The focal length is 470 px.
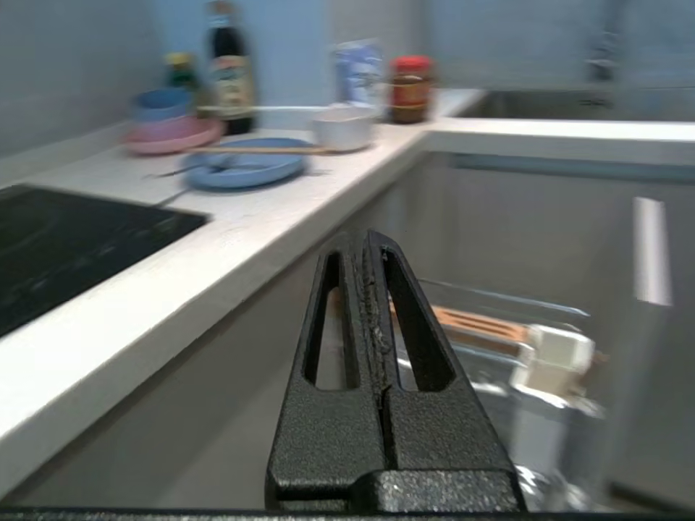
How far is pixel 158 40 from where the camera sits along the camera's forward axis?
99.7cm

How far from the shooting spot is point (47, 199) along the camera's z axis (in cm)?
61.4

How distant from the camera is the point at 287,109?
3.113 ft

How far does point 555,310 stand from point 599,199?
9.12 inches

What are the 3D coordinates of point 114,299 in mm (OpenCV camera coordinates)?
(-198, 34, 381)

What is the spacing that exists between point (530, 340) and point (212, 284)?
0.523 metres

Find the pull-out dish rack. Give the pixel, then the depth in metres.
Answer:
(501, 340), 0.745 metres

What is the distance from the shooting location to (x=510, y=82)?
130.5cm

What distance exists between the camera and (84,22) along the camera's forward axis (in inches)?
33.43

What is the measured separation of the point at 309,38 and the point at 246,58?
153mm

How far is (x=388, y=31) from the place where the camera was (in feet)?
3.506

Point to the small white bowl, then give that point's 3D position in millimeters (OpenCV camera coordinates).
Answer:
[344, 128], at (-7, -205, 737)

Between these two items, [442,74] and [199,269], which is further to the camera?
[442,74]

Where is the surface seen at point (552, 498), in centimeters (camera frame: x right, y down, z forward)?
(30.2, 35.4, 71.0)

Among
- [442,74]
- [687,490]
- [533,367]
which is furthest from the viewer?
[442,74]

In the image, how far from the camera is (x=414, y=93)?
893mm

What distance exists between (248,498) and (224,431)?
129 mm

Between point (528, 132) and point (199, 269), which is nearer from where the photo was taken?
point (199, 269)

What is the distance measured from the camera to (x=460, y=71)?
1380 mm

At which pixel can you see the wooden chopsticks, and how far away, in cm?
[262,150], 69.4 cm
